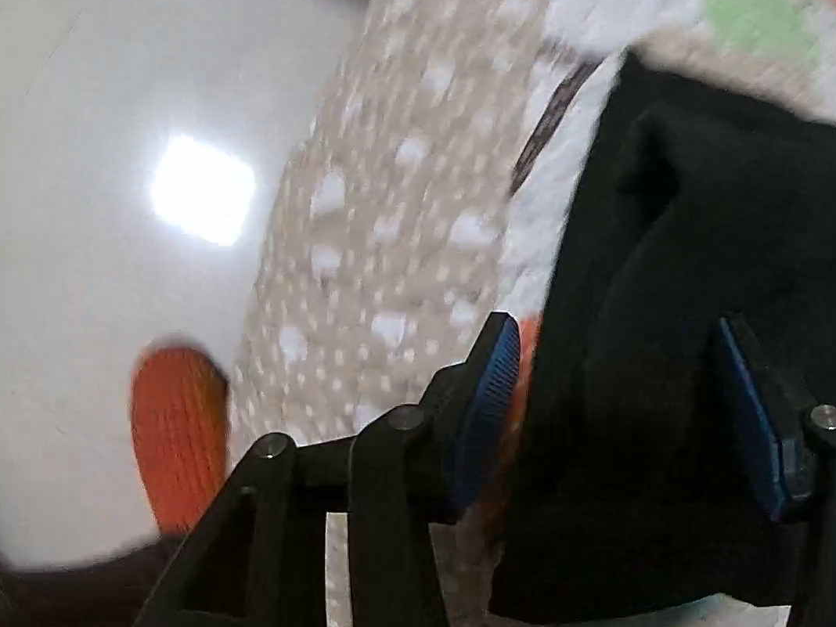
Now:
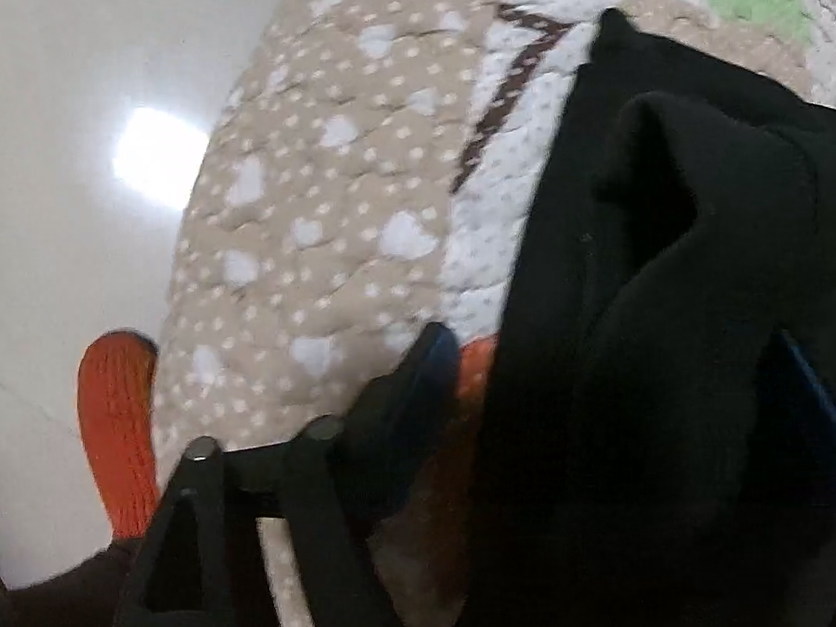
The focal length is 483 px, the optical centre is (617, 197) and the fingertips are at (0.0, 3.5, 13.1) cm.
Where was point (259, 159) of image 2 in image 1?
[341, 171]
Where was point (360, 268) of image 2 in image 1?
[432, 257]
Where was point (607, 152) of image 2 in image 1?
[625, 160]
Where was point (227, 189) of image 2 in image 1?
[312, 195]
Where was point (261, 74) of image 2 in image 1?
[335, 106]
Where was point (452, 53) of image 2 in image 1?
[504, 85]
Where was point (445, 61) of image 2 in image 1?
[498, 92]
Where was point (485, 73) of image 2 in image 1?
[532, 102]
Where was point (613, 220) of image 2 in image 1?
[630, 217]
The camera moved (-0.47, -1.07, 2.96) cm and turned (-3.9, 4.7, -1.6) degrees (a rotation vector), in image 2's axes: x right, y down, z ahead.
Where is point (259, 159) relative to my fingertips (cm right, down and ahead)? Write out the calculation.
Same point in image 1: (341, 171)
Lens distortion: too large to triangulate
Estimated depth ≈ 11.5 cm
Right of the camera ≈ -10.7 cm
Down from the camera ≈ -1.1 cm
Offset = (right, down, depth) - fingertips = (-10.7, -1.1, 11.5) - (0.0, 3.5, 13.1) = (-10.7, -4.6, -1.6) cm
If I closed now, would that point be between the fingertips? no
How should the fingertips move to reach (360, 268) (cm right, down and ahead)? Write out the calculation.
Same point in image 1: (432, 257)
Lens distortion: large, but it has little effect on this depth
With the camera's turn undone = (432, 257) rotated by (3.9, -4.7, 1.6) degrees = (385, 219)
Shift in y = 219 - 268 = -49 px
Pixels from centre = 219 - 197 = 22 px
Depth = (focal length · move down - pixels from centre · move ahead) / shift = (483 · (-1.07) - 22 · 2.96) / (-49) = (-516.81 - 65.12) / (-49) = -581.93 / (-49) = 11.9 cm
Right of the camera ≈ -7.1 cm
Down from the camera ≈ 2.0 cm
Offset = (right, down, depth) - fingertips = (-7.1, 2.0, 11.9) - (0.0, 3.5, 13.1) = (-7.1, -1.5, -1.2) cm
If I closed now, would that point be between the fingertips? no
